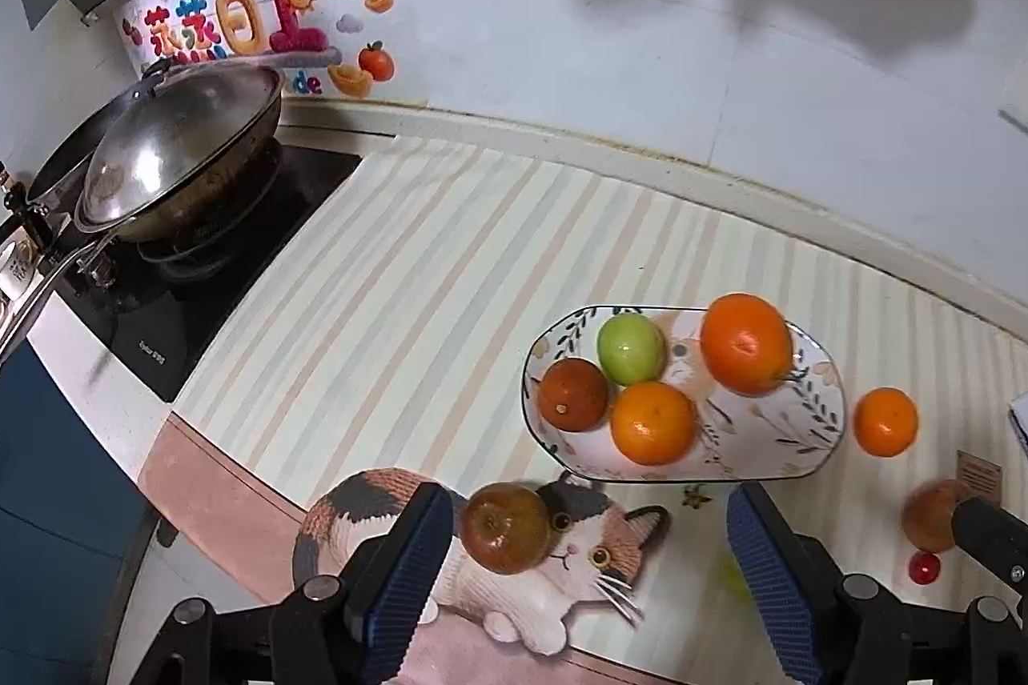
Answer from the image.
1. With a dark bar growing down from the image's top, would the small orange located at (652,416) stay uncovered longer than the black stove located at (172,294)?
Yes.
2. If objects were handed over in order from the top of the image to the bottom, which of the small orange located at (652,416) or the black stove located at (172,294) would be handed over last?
The small orange.
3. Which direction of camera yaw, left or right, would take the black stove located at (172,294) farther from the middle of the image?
Right.
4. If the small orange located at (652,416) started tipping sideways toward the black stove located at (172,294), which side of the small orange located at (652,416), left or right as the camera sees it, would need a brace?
Left.
